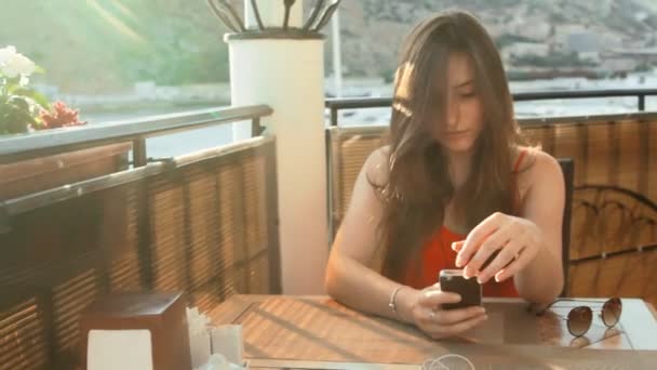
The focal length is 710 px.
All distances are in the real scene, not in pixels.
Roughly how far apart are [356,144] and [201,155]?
0.86 metres

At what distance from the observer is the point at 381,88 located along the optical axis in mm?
4227

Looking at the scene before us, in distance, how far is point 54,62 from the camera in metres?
2.74

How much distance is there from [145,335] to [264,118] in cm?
146

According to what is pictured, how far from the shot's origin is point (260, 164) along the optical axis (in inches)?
85.7

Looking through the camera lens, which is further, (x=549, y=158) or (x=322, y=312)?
(x=549, y=158)

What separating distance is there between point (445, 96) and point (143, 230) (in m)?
0.71

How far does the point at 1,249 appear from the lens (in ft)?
3.19

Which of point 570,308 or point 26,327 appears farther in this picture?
point 570,308

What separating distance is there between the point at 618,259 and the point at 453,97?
1799mm

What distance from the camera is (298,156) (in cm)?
234

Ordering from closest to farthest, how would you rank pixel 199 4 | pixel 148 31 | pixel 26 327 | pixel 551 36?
pixel 26 327 → pixel 199 4 → pixel 148 31 → pixel 551 36

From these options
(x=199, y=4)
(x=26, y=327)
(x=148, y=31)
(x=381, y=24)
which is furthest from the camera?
(x=381, y=24)

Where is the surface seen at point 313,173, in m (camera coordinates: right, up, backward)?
(-0.05, 0.04, -2.39)

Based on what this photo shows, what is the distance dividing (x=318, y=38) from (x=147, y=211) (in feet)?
3.62

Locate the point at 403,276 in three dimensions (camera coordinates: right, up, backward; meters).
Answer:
(0.18, -0.22, -1.70)

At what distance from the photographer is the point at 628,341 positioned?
1.25m

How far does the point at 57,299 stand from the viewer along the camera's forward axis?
3.63ft

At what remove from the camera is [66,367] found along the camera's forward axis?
3.71ft

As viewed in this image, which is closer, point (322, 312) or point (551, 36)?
point (322, 312)

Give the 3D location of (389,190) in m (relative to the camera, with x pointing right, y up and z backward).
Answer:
(0.15, -0.01, -1.71)

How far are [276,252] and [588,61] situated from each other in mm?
4173

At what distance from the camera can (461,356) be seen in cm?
117
